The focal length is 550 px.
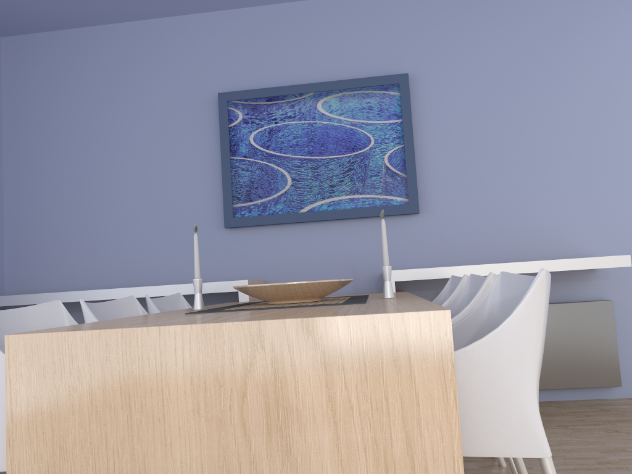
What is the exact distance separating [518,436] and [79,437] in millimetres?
990

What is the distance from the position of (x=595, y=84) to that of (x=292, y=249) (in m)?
2.16

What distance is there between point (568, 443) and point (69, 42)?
395 cm

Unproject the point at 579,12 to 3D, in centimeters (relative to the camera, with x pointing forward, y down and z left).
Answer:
(347, -143, -167)

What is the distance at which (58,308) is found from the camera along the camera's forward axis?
186 centimetres

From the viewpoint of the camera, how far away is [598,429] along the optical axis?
2669 millimetres

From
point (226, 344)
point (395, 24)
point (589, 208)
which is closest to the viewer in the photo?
point (226, 344)

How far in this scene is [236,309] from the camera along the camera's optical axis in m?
1.84

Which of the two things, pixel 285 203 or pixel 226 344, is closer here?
pixel 226 344

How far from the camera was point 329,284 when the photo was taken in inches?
82.1

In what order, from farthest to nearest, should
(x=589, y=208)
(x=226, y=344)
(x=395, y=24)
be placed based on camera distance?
(x=395, y=24)
(x=589, y=208)
(x=226, y=344)

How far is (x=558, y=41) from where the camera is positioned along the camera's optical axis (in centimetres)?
347

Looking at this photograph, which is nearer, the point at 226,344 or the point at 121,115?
the point at 226,344

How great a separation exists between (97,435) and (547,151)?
3.10 metres

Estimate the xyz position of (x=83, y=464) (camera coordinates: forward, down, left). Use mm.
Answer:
(1207, 502, 514)

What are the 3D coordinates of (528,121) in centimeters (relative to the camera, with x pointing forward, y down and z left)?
(345, -73, -134)

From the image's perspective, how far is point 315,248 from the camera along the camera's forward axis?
3.54 meters

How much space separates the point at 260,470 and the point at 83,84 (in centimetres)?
344

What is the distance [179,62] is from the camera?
376 centimetres

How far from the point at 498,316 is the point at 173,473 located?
1.04m

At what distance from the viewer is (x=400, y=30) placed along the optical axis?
141 inches

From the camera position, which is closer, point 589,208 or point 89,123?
point 589,208

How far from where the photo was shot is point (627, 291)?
10.8 ft
